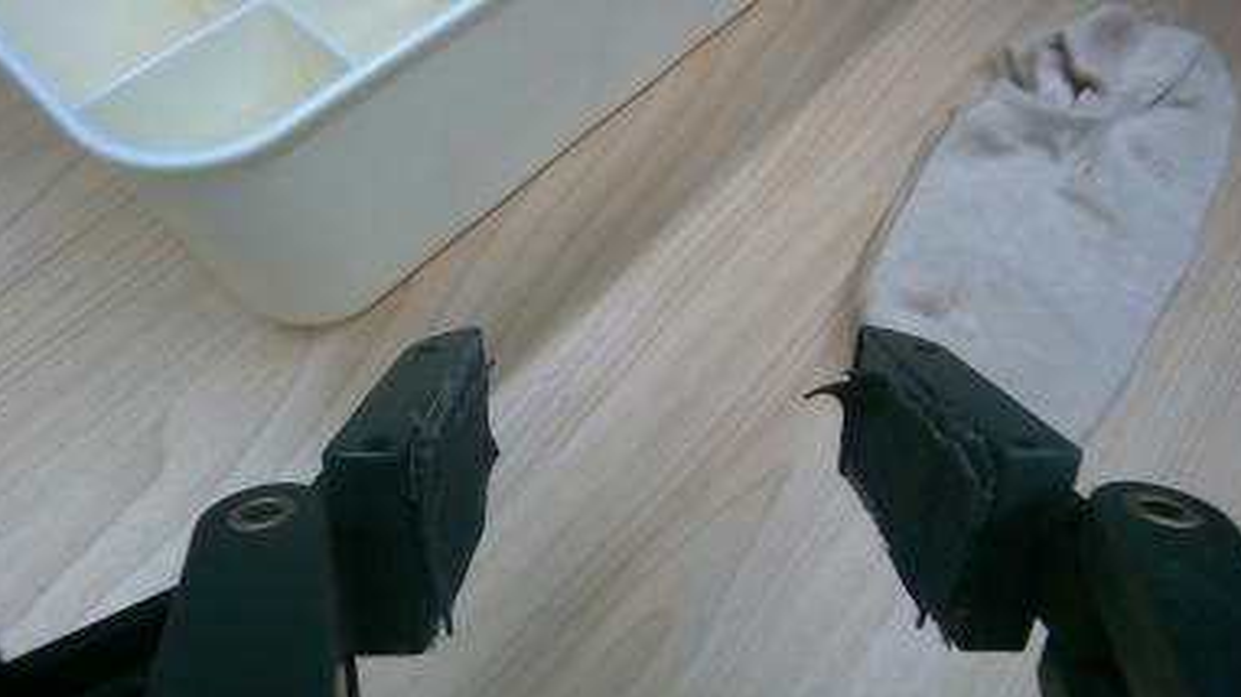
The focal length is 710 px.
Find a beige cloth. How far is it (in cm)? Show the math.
Pixel: (1037, 245)
Edge pixels: (945, 128), (1188, 267)
Span in the image = √((1188 - 945)² + (267 - 128)²) = 280 px
True span ≈ 8.9 cm
Distance = focal length · true span / span in the image = 710 · 8.9 / 280 = 22.6 cm
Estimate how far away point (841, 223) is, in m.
0.224
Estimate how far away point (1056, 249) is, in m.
0.226
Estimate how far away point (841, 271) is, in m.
0.217
